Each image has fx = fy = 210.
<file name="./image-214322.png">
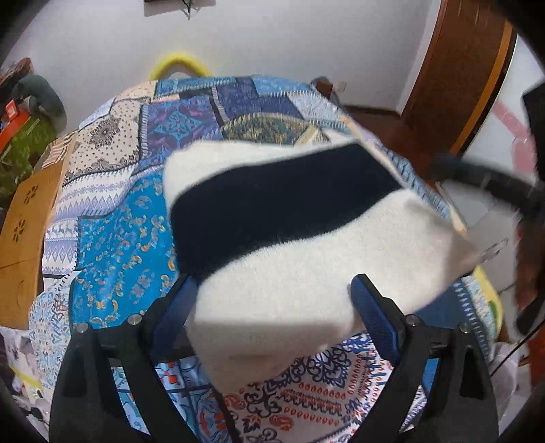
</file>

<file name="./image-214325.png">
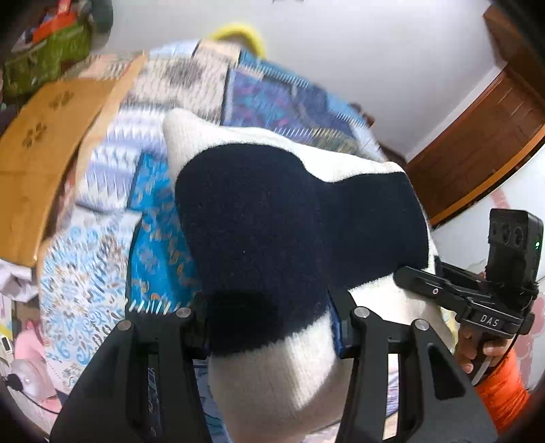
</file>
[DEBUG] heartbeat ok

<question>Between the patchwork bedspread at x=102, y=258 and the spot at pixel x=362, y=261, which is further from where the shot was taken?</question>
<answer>patchwork bedspread at x=102, y=258</answer>
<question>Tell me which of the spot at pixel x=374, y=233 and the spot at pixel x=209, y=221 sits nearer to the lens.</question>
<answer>spot at pixel x=209, y=221</answer>
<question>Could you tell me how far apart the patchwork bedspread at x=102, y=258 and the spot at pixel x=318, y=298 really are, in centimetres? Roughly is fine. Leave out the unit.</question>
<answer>22</answer>
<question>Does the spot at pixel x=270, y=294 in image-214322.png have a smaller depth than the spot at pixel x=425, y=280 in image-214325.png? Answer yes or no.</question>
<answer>Yes.</answer>
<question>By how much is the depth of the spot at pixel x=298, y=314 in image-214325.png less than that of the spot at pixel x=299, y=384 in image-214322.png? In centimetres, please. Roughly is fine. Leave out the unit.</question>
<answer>3</answer>
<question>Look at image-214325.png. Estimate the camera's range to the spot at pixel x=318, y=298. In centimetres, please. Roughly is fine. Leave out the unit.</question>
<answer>9</answer>
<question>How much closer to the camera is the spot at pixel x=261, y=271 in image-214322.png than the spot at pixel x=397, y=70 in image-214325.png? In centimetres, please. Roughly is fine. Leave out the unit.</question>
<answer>100</answer>
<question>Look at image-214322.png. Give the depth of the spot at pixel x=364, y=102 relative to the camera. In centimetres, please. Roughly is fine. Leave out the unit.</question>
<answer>167</answer>
